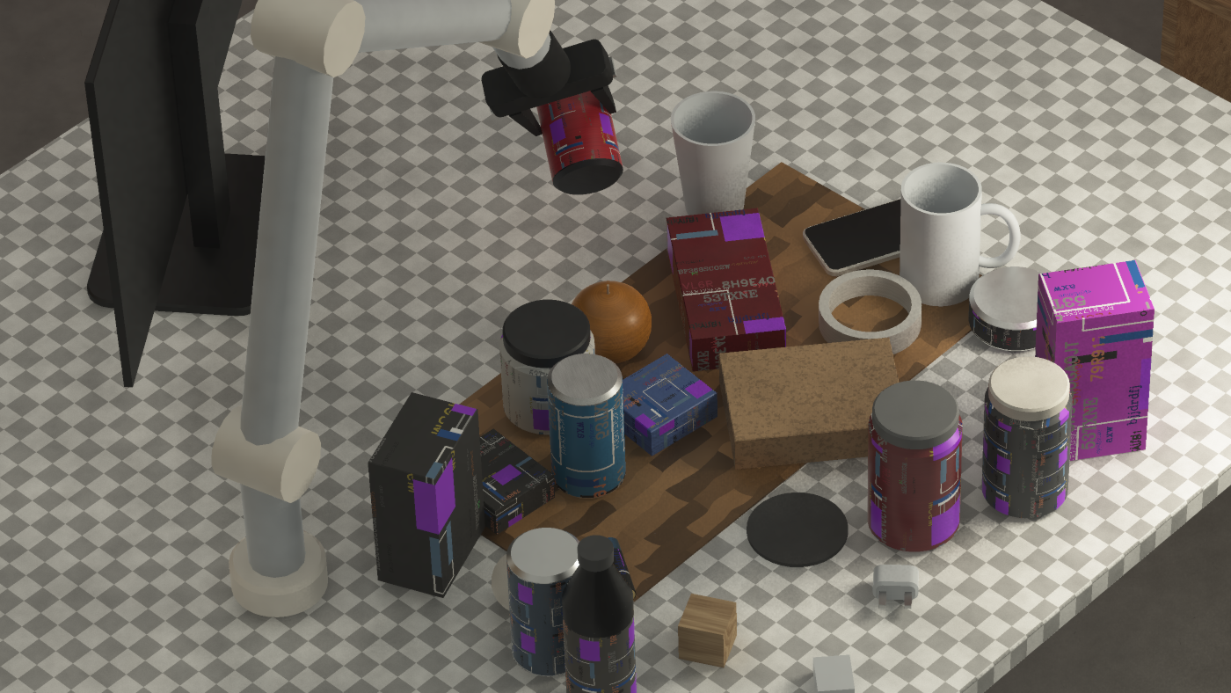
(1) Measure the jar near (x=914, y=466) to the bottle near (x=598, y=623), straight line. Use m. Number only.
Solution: 0.34
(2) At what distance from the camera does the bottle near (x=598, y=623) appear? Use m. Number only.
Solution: 4.11
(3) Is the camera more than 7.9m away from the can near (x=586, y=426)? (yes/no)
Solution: No
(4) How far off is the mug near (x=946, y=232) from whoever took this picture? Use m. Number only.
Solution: 4.51
